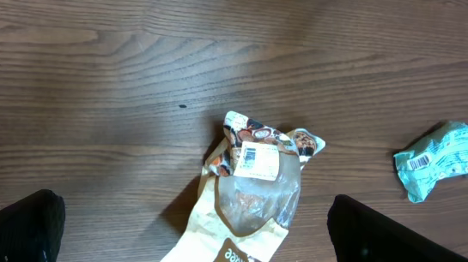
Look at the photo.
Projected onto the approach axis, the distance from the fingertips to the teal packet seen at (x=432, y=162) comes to 0.24 m.
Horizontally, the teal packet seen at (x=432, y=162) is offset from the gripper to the right.
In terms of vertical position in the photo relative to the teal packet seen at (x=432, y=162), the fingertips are further down.
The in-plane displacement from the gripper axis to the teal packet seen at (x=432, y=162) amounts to 0.32 m to the right and 0.16 m down.
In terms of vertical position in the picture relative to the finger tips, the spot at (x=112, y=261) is further down.
